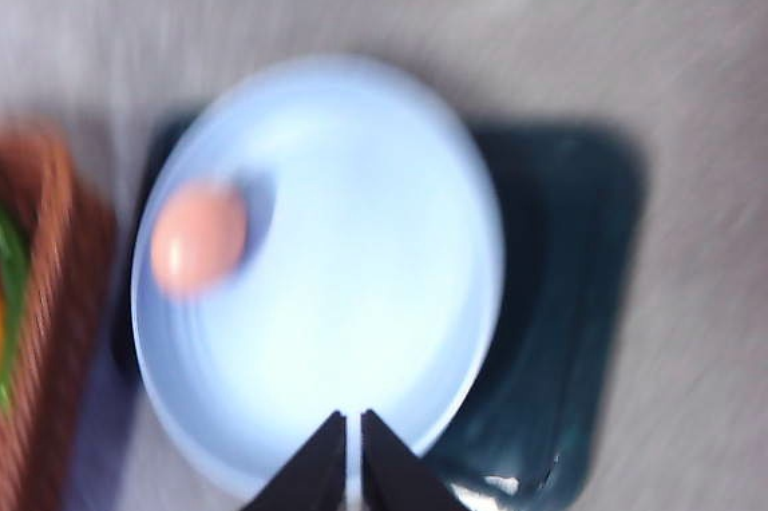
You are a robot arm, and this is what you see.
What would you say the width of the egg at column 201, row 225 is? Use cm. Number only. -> 4.5
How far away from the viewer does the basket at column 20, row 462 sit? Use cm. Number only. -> 31.1
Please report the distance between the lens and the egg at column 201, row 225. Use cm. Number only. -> 29.0
